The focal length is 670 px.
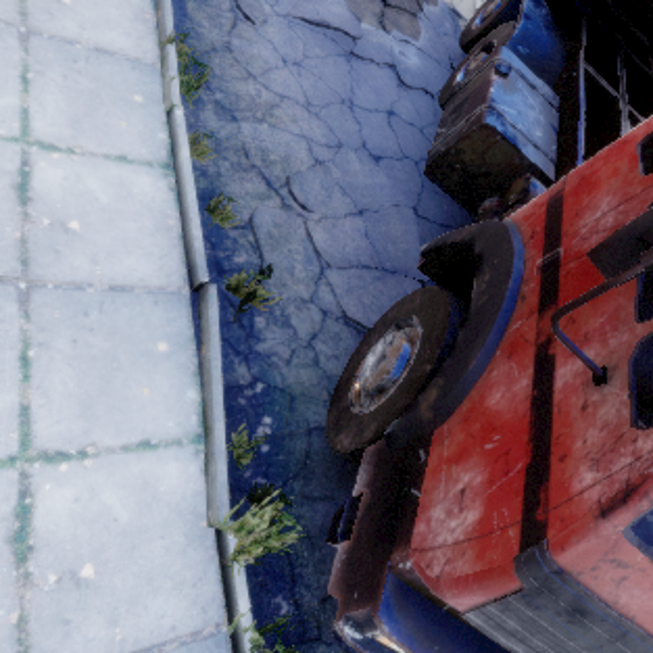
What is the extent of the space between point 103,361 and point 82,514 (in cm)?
83

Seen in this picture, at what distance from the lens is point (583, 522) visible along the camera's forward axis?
2307 millimetres

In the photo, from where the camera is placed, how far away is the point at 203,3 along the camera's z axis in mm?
5951

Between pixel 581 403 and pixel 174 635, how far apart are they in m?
2.54

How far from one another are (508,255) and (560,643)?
1835 millimetres

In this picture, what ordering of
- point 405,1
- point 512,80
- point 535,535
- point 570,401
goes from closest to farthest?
point 535,535 < point 570,401 < point 512,80 < point 405,1

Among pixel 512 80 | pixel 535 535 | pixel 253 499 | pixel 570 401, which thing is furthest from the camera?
pixel 512 80

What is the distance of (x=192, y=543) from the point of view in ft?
13.7

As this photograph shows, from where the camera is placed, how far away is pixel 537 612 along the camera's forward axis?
8.34 feet

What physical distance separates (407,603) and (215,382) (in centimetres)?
188

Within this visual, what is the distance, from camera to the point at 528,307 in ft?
10.7

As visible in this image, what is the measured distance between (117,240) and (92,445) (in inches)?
51.8

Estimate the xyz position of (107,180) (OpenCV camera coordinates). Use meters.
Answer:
(-1.48, -1.03, 4.71)

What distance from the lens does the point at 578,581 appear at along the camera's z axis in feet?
7.90

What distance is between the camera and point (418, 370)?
409 centimetres

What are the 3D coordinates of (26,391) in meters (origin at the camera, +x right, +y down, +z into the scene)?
(-1.58, 0.29, 3.97)

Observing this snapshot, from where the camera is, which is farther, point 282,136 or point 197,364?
point 282,136

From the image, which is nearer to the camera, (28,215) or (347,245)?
(28,215)

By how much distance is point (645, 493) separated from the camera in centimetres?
216

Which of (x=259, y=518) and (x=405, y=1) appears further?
(x=405, y=1)

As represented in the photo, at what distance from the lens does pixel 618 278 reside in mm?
2146

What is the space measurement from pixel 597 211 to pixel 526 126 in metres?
2.50

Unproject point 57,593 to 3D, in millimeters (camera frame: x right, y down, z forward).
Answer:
(-1256, 1229, 3729)
